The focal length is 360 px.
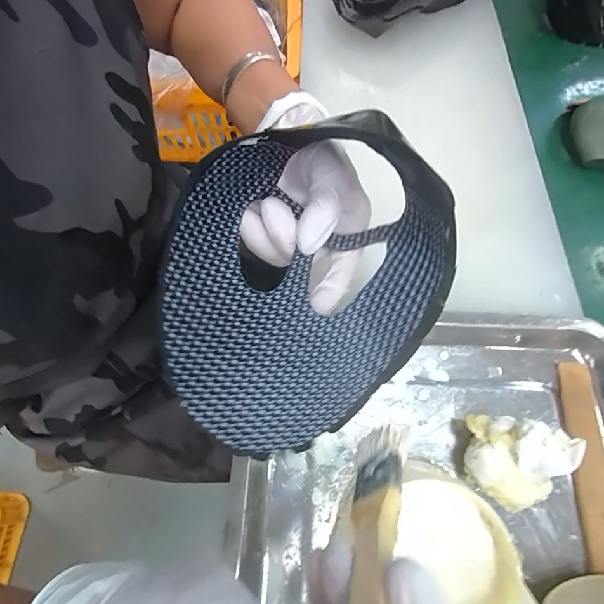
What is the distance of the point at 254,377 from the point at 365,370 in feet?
0.219

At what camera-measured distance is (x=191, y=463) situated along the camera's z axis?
409mm

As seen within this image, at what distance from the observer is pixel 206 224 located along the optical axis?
0.187m

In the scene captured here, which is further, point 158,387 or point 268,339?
point 158,387

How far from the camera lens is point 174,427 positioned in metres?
0.385

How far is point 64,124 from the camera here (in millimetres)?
205

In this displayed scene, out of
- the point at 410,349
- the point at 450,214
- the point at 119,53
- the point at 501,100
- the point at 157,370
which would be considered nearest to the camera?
the point at 450,214

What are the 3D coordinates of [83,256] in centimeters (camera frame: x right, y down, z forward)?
(-14.5, -3.1, 23.6)

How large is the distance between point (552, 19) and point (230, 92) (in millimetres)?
534

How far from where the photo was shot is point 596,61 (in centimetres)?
49.2

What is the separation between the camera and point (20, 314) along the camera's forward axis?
0.205m

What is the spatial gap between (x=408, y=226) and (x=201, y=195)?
0.123m

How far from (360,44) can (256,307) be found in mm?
497

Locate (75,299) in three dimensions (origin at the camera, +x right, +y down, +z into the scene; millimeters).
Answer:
(-154, -2, 242)

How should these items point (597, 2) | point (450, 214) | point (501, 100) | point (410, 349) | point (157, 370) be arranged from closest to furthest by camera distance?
point (450, 214) < point (410, 349) < point (157, 370) < point (501, 100) < point (597, 2)

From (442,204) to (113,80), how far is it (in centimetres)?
22.5

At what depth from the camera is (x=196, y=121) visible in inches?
19.57

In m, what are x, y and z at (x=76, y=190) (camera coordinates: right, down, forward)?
(-0.140, -0.069, 0.220)

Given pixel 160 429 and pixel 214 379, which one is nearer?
pixel 214 379

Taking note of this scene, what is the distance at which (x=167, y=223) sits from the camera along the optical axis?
13.28 inches

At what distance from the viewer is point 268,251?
0.225m

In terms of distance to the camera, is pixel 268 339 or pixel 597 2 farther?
pixel 597 2

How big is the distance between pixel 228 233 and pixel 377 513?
15.0 cm
